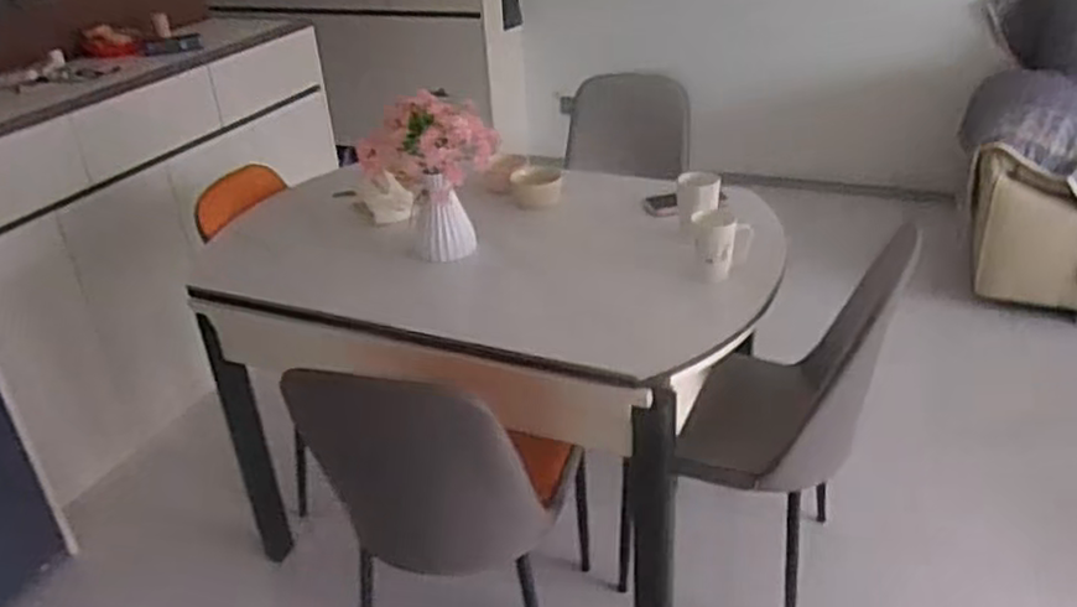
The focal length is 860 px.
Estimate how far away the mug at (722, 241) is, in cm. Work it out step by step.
Edge pixels: (721, 208), (721, 281)
Real size ≈ 12.7 cm
Size in pixels = 281 − 208 = 73 px
Distance from the camera = focal length × real size ÷ size in pixels = 860 × 12.7 ÷ 73 = 149.6 cm
